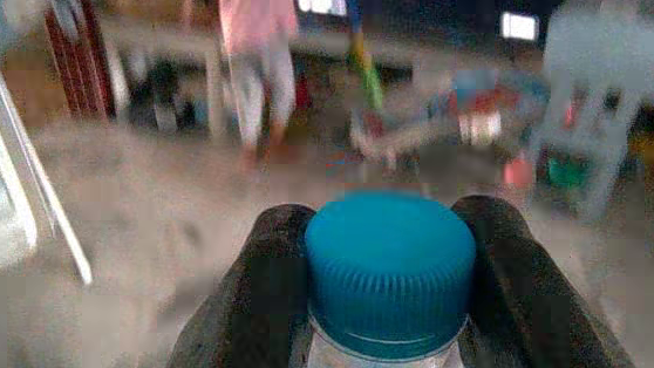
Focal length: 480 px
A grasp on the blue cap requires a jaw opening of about 2.4 centimetres.
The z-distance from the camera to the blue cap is 7.4 centimetres.
